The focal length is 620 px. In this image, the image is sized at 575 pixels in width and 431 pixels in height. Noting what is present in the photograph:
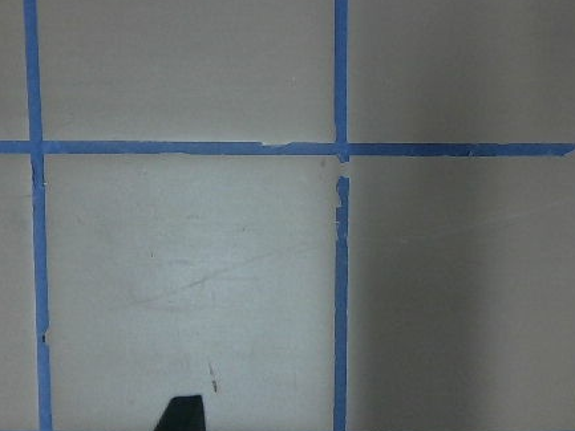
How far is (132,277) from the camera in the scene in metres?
0.512

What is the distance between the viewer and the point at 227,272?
0.506 m

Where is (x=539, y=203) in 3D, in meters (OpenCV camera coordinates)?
(0.202, -0.009, 0.479)

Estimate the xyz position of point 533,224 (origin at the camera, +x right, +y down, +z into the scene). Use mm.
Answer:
(197, 8, 481)

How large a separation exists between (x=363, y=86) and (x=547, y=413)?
1.016ft

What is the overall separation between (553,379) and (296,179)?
0.880ft

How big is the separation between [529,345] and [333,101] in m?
0.255

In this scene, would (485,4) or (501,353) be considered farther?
(501,353)

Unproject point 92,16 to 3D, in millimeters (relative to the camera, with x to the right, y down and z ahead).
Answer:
(-150, -154, 484)

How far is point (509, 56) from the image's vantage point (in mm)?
464

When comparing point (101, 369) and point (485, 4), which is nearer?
point (485, 4)

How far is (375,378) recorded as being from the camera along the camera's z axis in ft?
1.671

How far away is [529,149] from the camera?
0.473m

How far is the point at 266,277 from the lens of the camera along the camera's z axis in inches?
19.84

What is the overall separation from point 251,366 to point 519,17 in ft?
1.155

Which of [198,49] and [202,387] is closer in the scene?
[198,49]

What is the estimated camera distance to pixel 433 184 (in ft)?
1.584

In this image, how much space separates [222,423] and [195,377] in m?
0.045

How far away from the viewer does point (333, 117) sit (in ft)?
1.579

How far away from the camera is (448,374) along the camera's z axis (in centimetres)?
50.4

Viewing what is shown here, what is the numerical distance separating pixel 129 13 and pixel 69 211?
16.3 centimetres
